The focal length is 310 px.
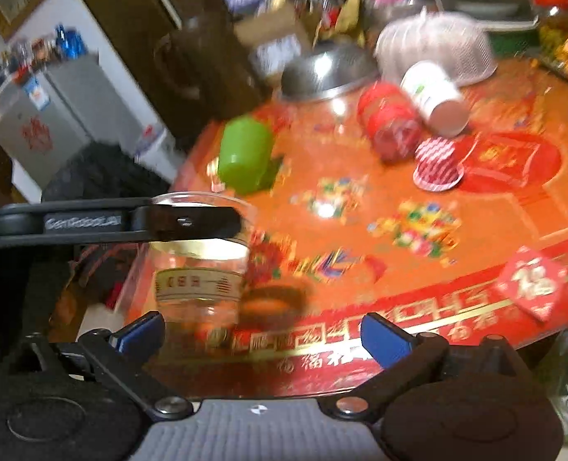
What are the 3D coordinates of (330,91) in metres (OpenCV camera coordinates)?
(0.088, -0.258, 0.526)

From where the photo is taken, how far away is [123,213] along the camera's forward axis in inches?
4.25

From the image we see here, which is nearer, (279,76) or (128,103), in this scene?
(279,76)

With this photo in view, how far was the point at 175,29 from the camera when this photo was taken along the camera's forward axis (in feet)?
3.251

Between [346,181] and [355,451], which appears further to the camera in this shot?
[346,181]

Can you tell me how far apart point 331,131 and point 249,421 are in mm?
421

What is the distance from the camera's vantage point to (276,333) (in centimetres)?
22.7

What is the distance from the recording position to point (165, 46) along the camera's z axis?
55.6 centimetres

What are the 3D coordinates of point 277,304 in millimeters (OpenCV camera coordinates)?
(-5, 61, 247)

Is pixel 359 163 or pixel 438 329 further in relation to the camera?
pixel 359 163

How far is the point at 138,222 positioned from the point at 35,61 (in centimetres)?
167.1

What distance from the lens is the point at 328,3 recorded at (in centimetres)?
62.5

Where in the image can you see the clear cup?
(201, 263)

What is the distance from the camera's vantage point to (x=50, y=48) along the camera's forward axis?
106.9 centimetres

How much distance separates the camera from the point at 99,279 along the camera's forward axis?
0.949 m

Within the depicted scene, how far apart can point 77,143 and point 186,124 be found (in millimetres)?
542

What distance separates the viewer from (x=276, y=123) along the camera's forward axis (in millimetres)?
528

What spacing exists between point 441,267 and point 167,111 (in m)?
1.326
